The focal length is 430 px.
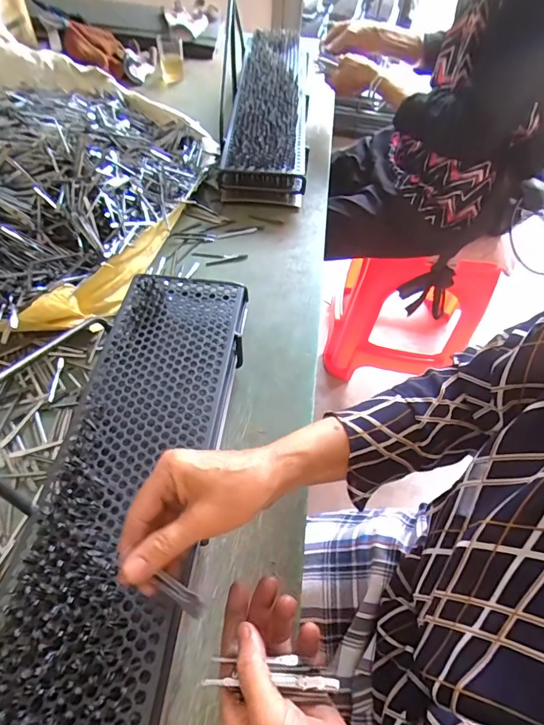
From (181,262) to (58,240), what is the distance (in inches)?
6.92

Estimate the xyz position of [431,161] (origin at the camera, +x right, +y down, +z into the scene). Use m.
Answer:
(0.314, -0.396, 0.838)

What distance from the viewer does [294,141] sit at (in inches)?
30.44

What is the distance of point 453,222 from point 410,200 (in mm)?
93

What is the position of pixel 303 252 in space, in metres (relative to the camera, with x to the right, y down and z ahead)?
(0.052, -0.184, 0.711)

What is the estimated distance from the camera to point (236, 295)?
1.782 feet

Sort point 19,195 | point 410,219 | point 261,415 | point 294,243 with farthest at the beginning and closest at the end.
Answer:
point 410,219 → point 294,243 → point 19,195 → point 261,415

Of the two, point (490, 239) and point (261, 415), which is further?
point (490, 239)

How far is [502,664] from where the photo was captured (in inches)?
9.45

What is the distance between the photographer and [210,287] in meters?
0.548

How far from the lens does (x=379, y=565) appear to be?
0.438 m

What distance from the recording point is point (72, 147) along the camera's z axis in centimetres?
62.2

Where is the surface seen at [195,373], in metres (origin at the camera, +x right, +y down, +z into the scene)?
(-0.083, 0.012, 0.465)

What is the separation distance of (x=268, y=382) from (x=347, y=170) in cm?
72.2

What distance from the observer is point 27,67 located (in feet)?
3.003

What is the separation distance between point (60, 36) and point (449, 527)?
54.95 inches

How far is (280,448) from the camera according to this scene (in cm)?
31.8

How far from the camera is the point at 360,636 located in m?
0.413

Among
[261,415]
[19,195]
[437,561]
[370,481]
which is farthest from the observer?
[19,195]

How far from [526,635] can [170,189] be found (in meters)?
0.715

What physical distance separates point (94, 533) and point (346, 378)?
1.014 metres

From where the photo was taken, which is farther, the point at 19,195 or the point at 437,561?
the point at 19,195

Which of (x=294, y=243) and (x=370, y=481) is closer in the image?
(x=370, y=481)
